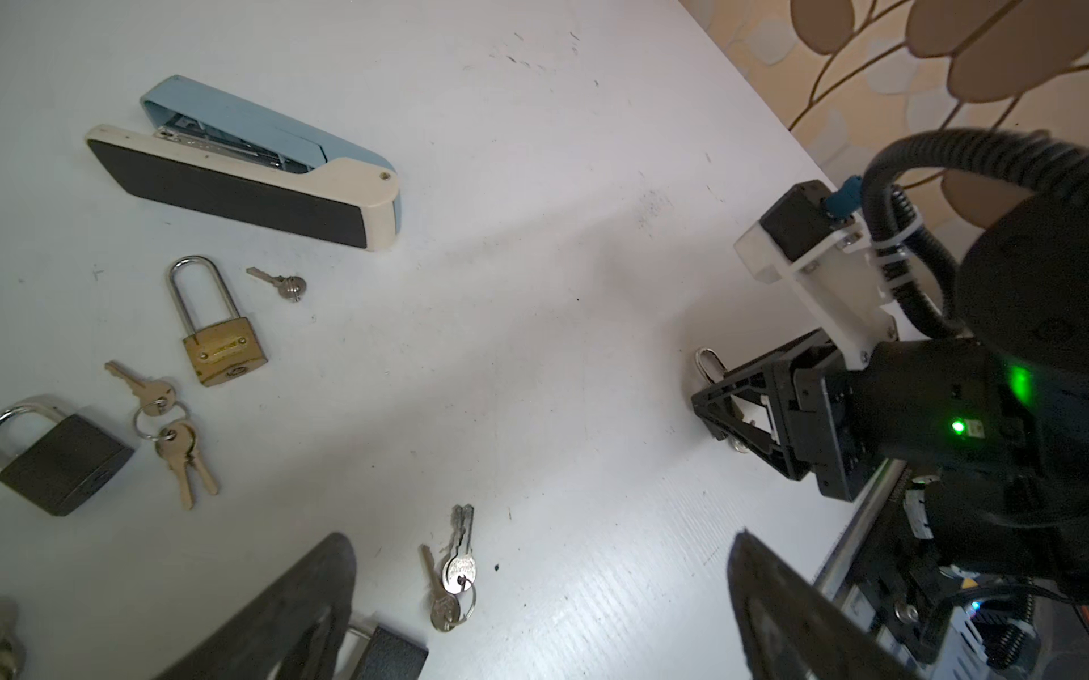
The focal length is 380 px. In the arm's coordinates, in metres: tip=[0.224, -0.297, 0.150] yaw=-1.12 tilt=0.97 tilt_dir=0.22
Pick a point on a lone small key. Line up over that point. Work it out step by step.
Lone small key: at (279, 282)
Going straight down, the gripper lands at: (461, 550)
Error right in the picture ≈ -0.124 m
Error up in the picture ≈ 0.137 m
Picture right, in the arm's axes = (cos(yaw), sin(yaw)) = (cos(-1.12), sin(-1.12)) = (0.436, -0.900)
Picture up, in the arm's axes = (-sin(yaw), cos(yaw)) = (0.900, 0.436)
Move = error right * picture right + error up * picture up = -0.124 * (0.436, -0.900) + 0.137 * (0.900, 0.436) = (0.069, 0.171) m
New position = tip + move = (0.224, -0.297) + (0.069, 0.171) = (0.293, -0.126) m
Distance to move = sqrt(0.069^2 + 0.171^2) = 0.184 m
Lined up before moving (within 0.02 m)? 0.184 >= 0.02, so no
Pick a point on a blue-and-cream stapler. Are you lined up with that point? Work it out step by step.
Blue-and-cream stapler: at (247, 170)
Going straight down, the gripper lands at: (461, 550)
Error right in the picture ≈ -0.141 m
Error up in the picture ≈ 0.177 m
Picture right, in the arm's axes = (cos(yaw), sin(yaw)) = (cos(-1.12), sin(-1.12)) = (0.436, -0.900)
Picture up, in the arm's axes = (-sin(yaw), cos(yaw)) = (0.900, 0.436)
Move = error right * picture right + error up * picture up = -0.141 * (0.436, -0.900) + 0.177 * (0.900, 0.436) = (0.098, 0.204) m
New position = tip + move = (0.224, -0.297) + (0.098, 0.204) = (0.322, -0.093) m
Distance to move = sqrt(0.098^2 + 0.204^2) = 0.226 m
Lined up (within 0.02 m)? 0.226 >= 0.02, so no
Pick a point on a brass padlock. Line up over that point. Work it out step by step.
Brass padlock: at (222, 347)
Going straight down, the gripper lands at: (461, 550)
Error right in the picture ≈ -0.137 m
Error up in the picture ≈ 0.091 m
Picture right, in the arm's axes = (cos(yaw), sin(yaw)) = (cos(-1.12), sin(-1.12)) = (0.436, -0.900)
Picture up, in the arm's axes = (-sin(yaw), cos(yaw)) = (0.900, 0.436)
Move = error right * picture right + error up * picture up = -0.137 * (0.436, -0.900) + 0.091 * (0.900, 0.436) = (0.022, 0.163) m
New position = tip + move = (0.224, -0.297) + (0.022, 0.163) = (0.246, -0.134) m
Distance to move = sqrt(0.022^2 + 0.163^2) = 0.164 m
Lined up before moving (within 0.02 m)? 0.164 >= 0.02, so no
